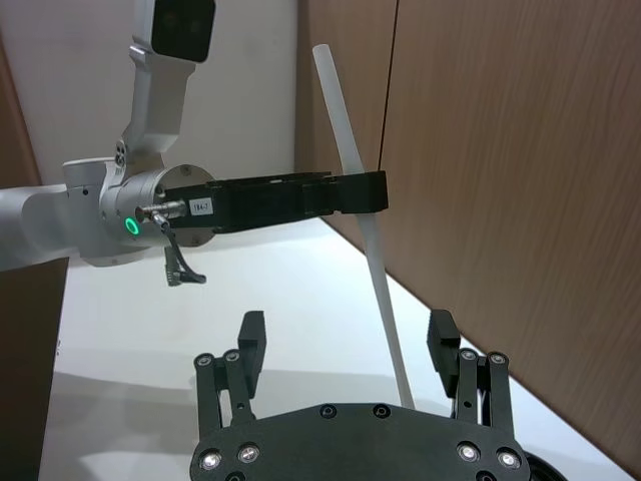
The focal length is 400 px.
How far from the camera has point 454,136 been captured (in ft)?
1.67

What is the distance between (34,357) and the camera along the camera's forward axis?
841mm

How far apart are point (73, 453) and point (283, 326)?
0.27 m

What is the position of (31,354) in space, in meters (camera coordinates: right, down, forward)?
(-0.618, 0.245, 0.835)

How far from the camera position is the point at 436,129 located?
1.761ft

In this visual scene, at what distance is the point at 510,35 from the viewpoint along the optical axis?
416 millimetres

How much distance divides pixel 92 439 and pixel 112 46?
669 mm

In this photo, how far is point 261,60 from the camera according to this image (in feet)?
2.77

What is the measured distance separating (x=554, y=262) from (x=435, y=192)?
191 millimetres

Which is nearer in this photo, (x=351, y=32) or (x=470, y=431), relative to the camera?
(x=470, y=431)

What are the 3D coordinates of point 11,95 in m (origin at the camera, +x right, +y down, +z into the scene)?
(-0.539, -0.250, 0.681)

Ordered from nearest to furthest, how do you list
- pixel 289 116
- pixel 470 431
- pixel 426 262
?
pixel 470 431, pixel 426 262, pixel 289 116

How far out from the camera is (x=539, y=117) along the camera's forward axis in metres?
0.40

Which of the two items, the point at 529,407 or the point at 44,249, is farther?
the point at 529,407

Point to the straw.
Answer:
(376, 272)

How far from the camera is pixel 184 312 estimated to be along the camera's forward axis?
554mm

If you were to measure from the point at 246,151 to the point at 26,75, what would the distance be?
0.42 m

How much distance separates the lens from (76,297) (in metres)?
0.56
